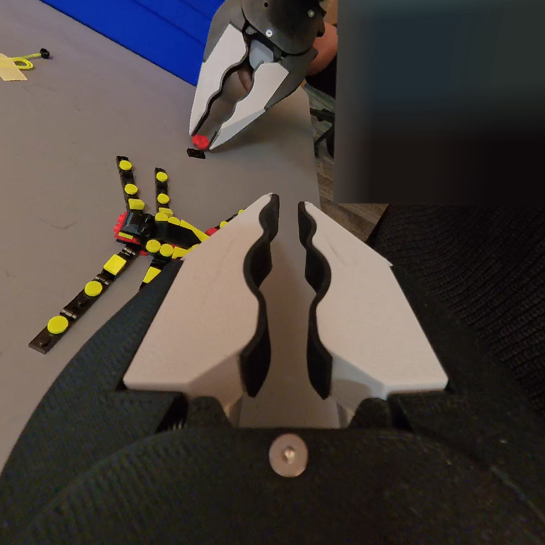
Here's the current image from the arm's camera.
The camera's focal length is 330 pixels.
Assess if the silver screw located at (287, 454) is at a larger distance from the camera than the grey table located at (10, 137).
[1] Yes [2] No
[2] No
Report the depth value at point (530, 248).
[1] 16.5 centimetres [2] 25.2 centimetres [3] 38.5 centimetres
[1] 16.5 centimetres
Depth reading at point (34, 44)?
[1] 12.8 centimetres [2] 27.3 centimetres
[2] 27.3 centimetres
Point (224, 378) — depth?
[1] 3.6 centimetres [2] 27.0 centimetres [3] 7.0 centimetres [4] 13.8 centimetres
[3] 7.0 centimetres
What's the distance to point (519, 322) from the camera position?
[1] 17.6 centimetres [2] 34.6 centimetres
[1] 17.6 centimetres
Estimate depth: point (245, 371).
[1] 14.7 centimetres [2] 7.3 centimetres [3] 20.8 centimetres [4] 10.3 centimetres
[2] 7.3 centimetres
